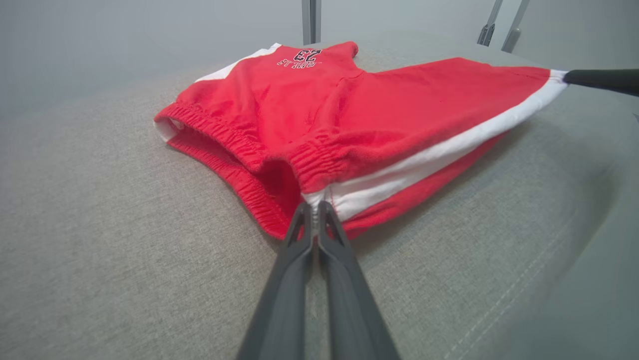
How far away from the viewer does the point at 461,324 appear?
0.137 m

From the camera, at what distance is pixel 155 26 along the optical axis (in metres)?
0.507

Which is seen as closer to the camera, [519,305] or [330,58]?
[519,305]

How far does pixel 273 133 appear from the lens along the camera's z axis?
0.195m

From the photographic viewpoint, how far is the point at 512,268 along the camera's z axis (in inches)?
6.28

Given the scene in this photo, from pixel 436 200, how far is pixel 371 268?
7.9 cm

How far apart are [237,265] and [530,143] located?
292 mm

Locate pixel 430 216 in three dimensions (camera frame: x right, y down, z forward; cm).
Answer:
(7.9, 1.8, 17.5)

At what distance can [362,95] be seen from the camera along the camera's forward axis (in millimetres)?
240

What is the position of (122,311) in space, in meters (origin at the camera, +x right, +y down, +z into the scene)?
(-0.100, 0.061, 0.120)

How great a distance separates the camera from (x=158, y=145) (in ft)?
0.662

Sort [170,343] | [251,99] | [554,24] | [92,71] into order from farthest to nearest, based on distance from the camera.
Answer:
1. [554,24]
2. [92,71]
3. [251,99]
4. [170,343]

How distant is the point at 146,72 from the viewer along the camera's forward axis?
21.35 inches

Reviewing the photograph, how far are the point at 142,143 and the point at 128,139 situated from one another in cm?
1.7

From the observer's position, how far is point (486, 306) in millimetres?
145

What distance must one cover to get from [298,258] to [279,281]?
0.010 meters

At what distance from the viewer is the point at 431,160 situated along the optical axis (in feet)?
0.462

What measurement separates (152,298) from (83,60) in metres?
0.618

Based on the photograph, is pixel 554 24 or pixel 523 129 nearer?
pixel 523 129

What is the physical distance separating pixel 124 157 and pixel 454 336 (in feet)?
0.856

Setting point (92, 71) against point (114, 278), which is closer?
point (114, 278)

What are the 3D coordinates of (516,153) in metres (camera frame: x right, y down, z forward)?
(0.189, -0.036, 0.229)

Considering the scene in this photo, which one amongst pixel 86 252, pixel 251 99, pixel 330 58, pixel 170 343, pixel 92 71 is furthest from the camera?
pixel 92 71
